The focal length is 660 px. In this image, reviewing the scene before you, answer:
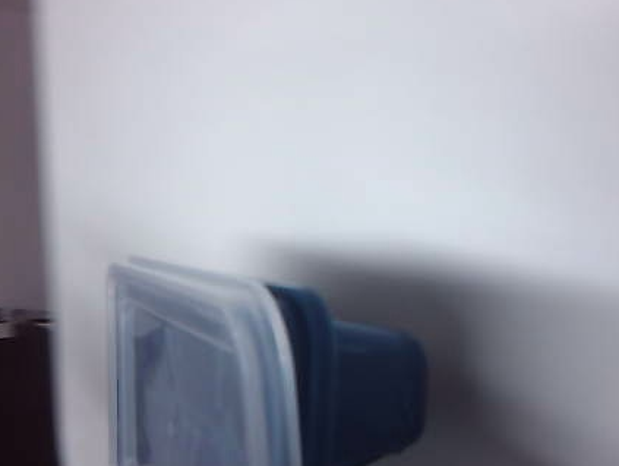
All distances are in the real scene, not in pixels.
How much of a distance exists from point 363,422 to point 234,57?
0.167m

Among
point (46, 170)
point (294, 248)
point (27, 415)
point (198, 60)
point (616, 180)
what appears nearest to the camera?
point (616, 180)

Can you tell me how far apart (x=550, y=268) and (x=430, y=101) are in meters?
0.051

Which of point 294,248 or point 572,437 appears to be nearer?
point 572,437

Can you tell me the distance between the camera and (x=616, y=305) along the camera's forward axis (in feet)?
0.368

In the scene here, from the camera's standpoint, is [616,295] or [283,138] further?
[283,138]

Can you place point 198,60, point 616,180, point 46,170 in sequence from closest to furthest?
point 616,180, point 198,60, point 46,170

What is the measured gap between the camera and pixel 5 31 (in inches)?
107.61

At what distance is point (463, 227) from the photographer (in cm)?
14.6

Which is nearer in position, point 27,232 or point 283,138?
point 283,138

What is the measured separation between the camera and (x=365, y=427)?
0.126 meters

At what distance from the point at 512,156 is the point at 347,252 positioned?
0.066 metres

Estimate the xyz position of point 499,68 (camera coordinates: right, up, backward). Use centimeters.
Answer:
(3.9, 3.3, -13.6)

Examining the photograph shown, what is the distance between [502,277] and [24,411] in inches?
64.44

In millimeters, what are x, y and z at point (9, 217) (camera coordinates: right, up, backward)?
(-1230, 59, -2842)

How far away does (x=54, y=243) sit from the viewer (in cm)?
51.8

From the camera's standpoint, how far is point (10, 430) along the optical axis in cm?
153.1

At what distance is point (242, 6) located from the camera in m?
0.247

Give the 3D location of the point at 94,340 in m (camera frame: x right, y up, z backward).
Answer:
(-0.137, -0.069, -0.433)

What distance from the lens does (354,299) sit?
183 millimetres

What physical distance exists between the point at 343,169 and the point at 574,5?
0.273 feet

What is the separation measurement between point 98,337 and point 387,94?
313mm

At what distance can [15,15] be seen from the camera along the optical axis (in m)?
2.748
